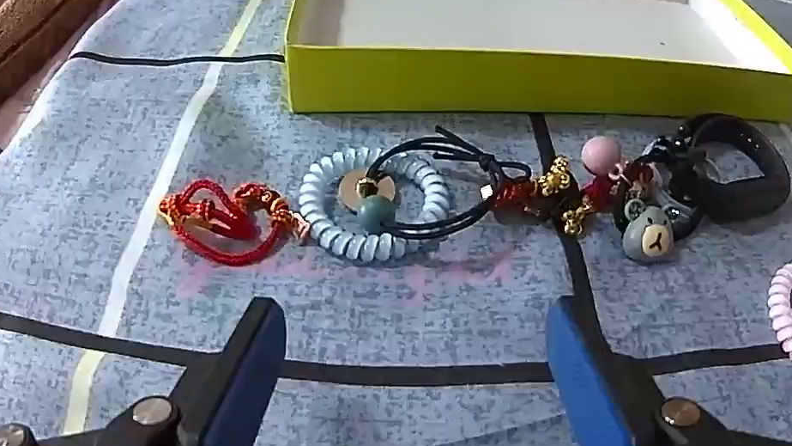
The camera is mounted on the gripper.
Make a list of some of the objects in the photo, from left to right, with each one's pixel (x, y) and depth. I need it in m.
- red braided bracelet: [203, 204]; 0.170 m
- black cord bracelet: [447, 145]; 0.200 m
- black wristband: [688, 183]; 0.185 m

